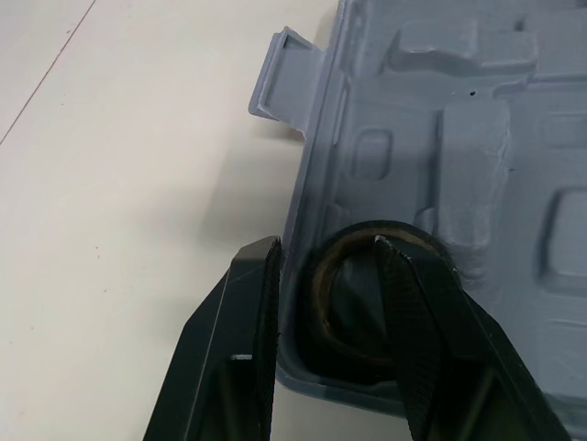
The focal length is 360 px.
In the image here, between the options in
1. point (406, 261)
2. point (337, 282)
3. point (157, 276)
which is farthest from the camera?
point (157, 276)

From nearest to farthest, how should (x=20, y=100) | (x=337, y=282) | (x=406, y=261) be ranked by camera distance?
(x=406, y=261) → (x=337, y=282) → (x=20, y=100)

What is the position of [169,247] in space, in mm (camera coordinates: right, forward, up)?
(-44, 128, -10)

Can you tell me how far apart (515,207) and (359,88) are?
0.220ft

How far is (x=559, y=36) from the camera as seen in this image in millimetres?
124

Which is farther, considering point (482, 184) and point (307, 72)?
point (307, 72)

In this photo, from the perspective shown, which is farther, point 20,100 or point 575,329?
point 20,100

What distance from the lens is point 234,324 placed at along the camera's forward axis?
0.205 ft

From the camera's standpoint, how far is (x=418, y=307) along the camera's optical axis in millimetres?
69

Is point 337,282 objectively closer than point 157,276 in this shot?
Yes

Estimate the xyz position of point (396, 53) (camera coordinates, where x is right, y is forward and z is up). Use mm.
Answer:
(38, 133, 61)

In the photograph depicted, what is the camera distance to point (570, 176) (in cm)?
10.3

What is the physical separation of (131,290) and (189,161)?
5.4 cm

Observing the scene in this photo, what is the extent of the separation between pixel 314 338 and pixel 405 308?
2.7cm

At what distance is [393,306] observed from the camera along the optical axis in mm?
86

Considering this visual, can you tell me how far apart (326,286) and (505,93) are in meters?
0.090

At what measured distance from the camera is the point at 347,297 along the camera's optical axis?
3.88 inches

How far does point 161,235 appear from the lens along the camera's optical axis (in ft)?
0.431

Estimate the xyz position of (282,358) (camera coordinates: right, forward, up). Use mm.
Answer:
(-3, 91, -36)

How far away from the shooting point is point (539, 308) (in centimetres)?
9.1

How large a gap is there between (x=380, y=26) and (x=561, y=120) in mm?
76

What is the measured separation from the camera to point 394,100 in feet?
0.418

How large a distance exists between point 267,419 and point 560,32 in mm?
154
